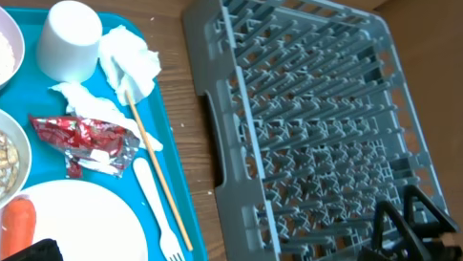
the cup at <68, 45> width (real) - 64 millimetres.
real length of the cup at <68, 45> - 98 millimetres.
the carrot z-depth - 312 millimetres.
